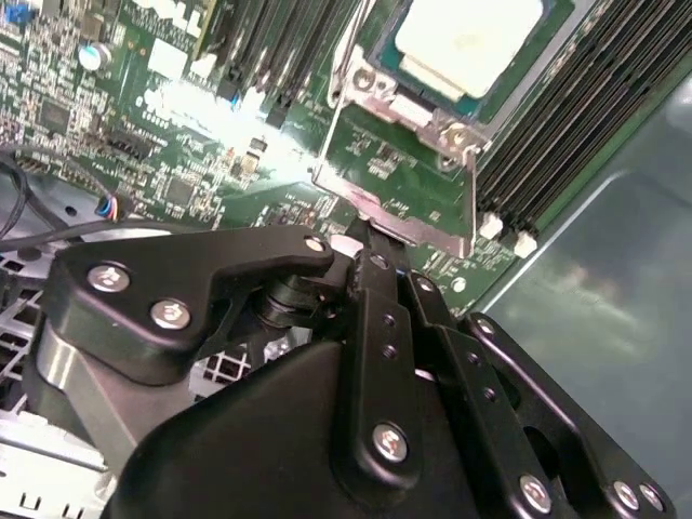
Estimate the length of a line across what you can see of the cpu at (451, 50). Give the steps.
Actual span ≈ 4.6 cm
Endpoints: (397, 50), (518, 50)
Apparent span = 518 - 397 = 121 px
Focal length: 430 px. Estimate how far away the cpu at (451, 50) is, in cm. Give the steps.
Depth = focal length · actual span / apparent span = 430 · 4.6 / 121 = 16.3 cm
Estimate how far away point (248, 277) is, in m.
0.097
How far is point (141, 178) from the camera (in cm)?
19.9
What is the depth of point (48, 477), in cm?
18.8
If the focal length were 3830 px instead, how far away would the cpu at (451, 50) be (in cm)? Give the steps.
Depth = focal length · actual span / apparent span = 3830 · 4.6 / 121 = 145.6 cm
